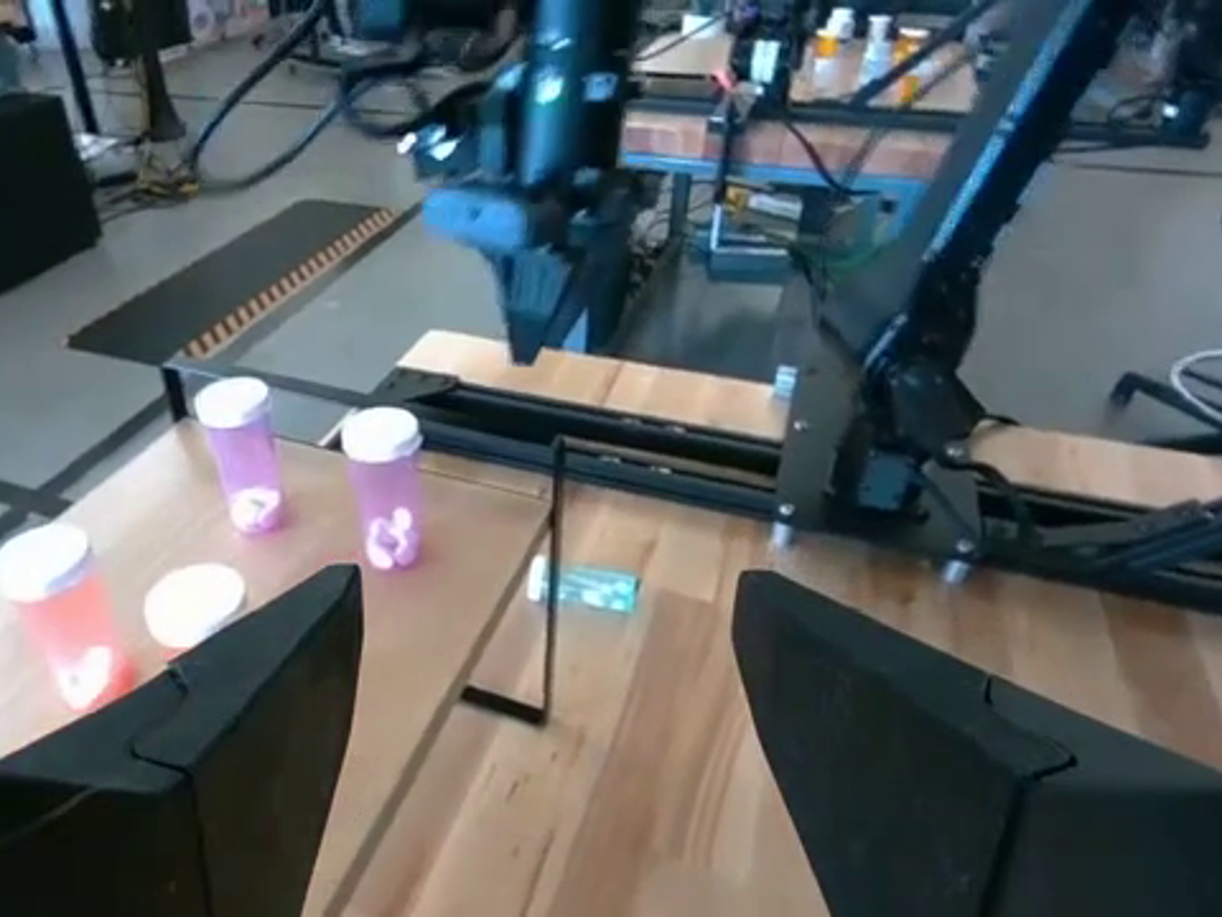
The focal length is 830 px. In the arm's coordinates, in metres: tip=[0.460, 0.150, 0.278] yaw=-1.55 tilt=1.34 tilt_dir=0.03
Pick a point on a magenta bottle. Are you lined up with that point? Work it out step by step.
Magenta bottle: at (232, 403)
Going straight down, the gripper lands: below the picture
Gap right in the picture ≈ -0.112 m
Gap up in the picture ≈ 0.197 m
Picture right, in the arm's axes = (cos(yaw), sin(yaw)) = (cos(-1.55), sin(-1.55)) = (0.021, -1.000)
Picture up, in the arm's axes = (-sin(yaw), cos(yaw)) = (1.000, 0.021)
Move = gap right * picture right + gap up * picture up = -0.112 * (0.021, -1.000) + 0.197 * (1.000, 0.021) = (0.195, 0.116) m
New position = tip + move = (0.460, 0.150) + (0.195, 0.116) = (0.655, 0.266) m
Length of the move = sqrt(0.195^2 + 0.116^2) = 0.227 m
Lined up (within 0.02 m)? 0.227 >= 0.02, so no
